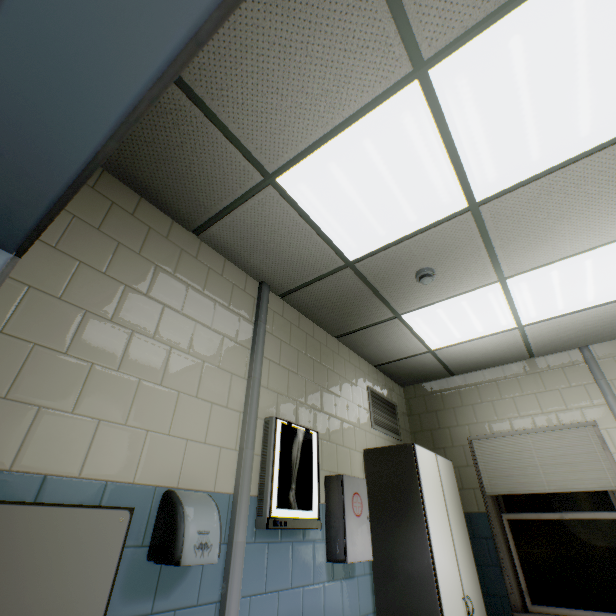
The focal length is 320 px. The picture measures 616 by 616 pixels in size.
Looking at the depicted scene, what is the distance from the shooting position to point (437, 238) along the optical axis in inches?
97.9

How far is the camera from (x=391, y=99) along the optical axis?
5.54 ft

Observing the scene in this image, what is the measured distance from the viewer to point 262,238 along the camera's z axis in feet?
8.21

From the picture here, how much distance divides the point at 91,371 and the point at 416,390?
4.45 m

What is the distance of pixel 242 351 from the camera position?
8.14 feet

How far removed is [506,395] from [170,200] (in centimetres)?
449

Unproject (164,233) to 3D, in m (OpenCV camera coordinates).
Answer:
(-1.01, -0.52, 2.25)

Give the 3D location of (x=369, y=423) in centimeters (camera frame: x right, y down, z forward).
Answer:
(73, 136, 378)

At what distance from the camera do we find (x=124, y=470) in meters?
1.55

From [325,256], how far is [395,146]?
100cm

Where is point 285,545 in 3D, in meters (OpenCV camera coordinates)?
(-0.15, 1.62, 2.18)

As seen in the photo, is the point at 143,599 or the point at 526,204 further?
the point at 526,204

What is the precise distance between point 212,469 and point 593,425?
13.3 ft

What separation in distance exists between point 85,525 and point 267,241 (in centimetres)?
196

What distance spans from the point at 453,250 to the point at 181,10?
99.0 inches

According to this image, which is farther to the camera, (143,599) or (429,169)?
(429,169)

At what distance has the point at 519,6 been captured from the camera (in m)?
1.40

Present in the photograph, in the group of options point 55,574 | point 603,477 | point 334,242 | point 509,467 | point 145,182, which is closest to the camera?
point 55,574

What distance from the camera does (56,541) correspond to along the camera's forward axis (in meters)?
1.26

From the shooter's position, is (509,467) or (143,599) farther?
(509,467)

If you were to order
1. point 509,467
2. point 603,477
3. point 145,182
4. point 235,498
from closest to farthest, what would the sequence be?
point 235,498
point 145,182
point 603,477
point 509,467

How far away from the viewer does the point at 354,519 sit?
258 centimetres

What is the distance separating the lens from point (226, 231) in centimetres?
245
